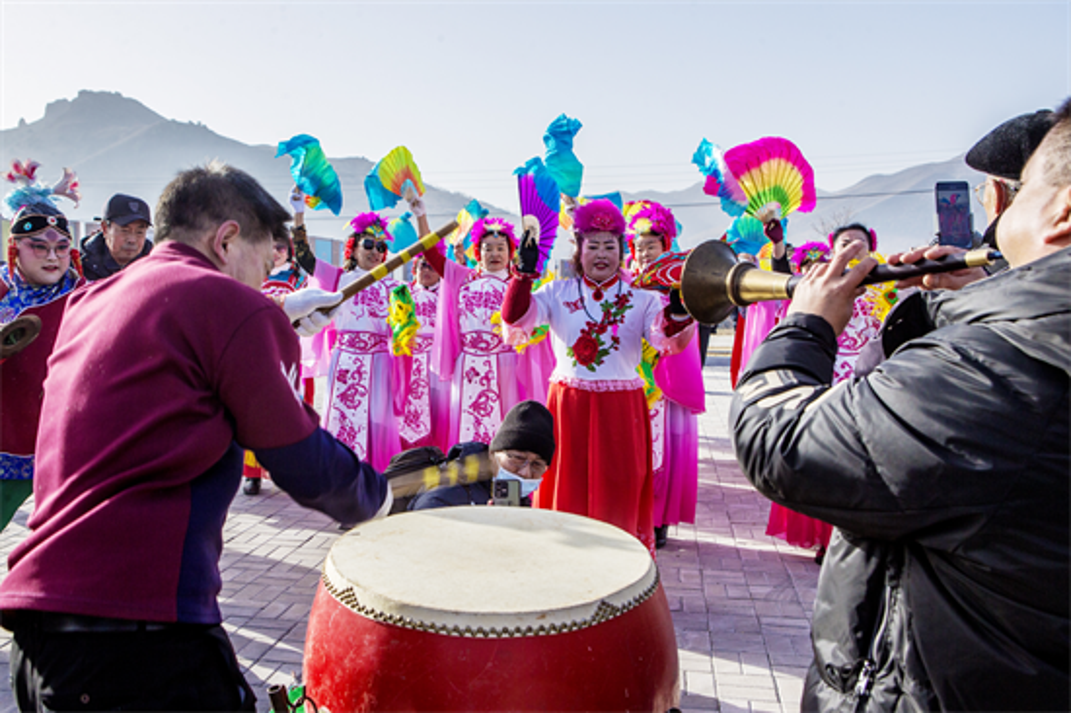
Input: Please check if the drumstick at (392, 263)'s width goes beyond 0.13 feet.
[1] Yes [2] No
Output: [2]
